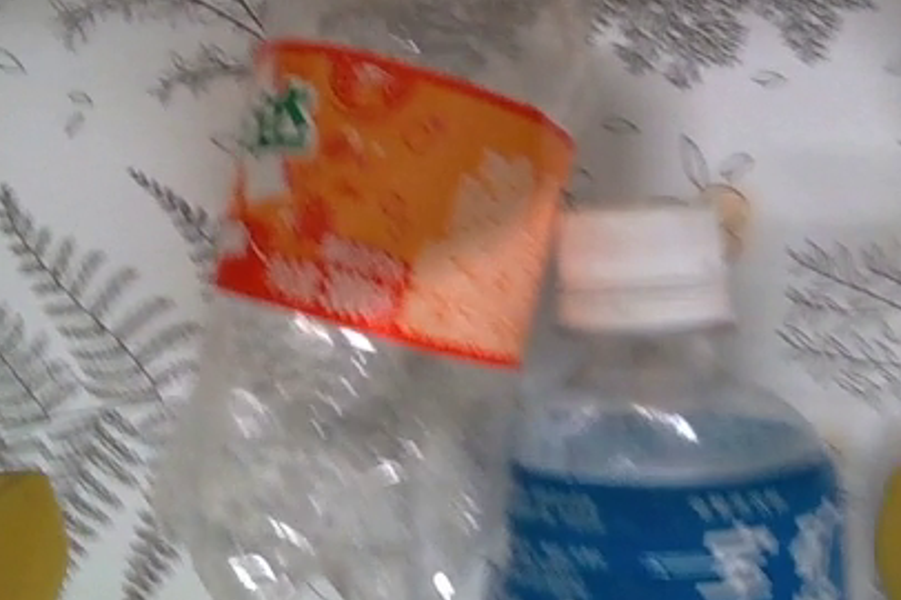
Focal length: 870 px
Input: In what sideways direction, relative to this photo, does the blue-label bottle at [671, 570] have to be moved to line up with the gripper?
Output: Left.
Input: Getting the orange-label bottle at [393, 203] to the blue-label bottle at [671, 570] means moving it which way on screen, right or left?
Output: Right.
Input: Image-space vertical direction of the blue-label bottle at [671, 570] relative to the orange-label bottle at [393, 203]: up or down?
Output: Down.
